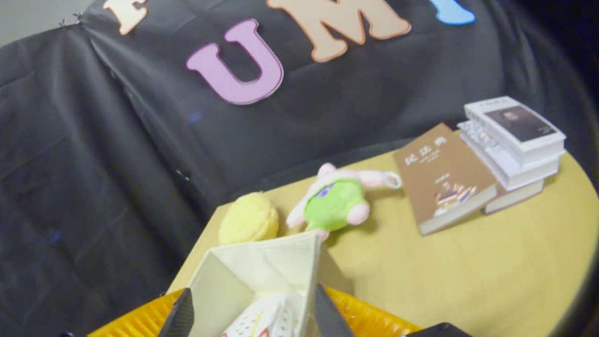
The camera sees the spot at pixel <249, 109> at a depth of 85 centimeters.
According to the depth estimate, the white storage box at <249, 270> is 36 centimeters from the camera.
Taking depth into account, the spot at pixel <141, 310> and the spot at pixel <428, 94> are 90 centimeters apart.
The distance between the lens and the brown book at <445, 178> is 43 centimeters.
